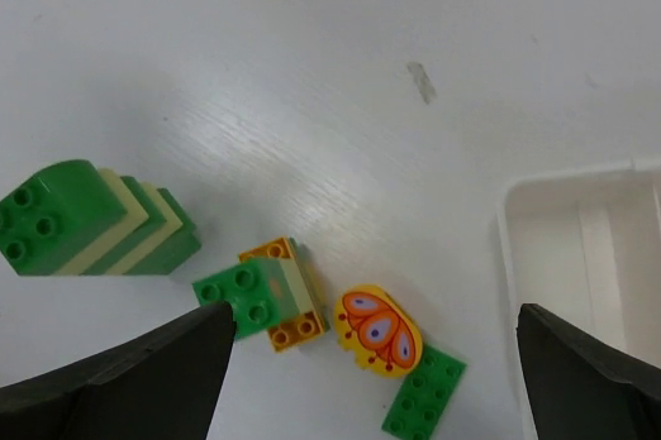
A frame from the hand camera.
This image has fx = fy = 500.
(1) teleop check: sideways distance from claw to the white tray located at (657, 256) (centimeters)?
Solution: 15.4 centimeters right
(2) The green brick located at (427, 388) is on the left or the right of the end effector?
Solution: Right
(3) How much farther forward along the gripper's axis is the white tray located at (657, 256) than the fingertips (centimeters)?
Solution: 9.6 centimeters
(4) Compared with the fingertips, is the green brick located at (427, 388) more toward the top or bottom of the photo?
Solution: Bottom
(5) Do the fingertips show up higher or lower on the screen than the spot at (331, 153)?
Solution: Lower
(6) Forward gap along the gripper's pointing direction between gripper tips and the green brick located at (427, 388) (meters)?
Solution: 0.058 meters
